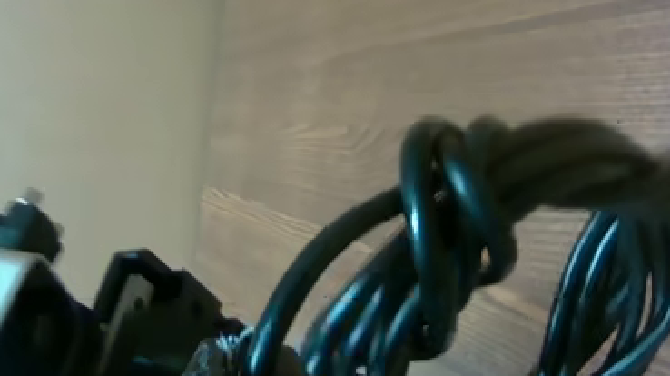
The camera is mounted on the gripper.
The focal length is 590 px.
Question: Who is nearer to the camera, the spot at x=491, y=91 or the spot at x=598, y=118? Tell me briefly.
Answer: The spot at x=598, y=118 sits closer.

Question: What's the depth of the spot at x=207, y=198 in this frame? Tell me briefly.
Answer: Somewhere near 105.3 cm.

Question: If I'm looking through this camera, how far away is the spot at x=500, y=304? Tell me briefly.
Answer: Depth: 47.9 cm.

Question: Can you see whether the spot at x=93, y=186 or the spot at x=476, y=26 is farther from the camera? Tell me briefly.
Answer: The spot at x=93, y=186, it's more distant.

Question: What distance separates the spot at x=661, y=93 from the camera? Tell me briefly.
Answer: The spot at x=661, y=93 sits about 38.5 cm away.

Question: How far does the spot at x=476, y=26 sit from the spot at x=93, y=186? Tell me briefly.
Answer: About 74.6 cm, straight-line.

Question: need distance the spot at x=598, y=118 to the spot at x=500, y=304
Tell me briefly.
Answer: Roughly 15.7 cm.

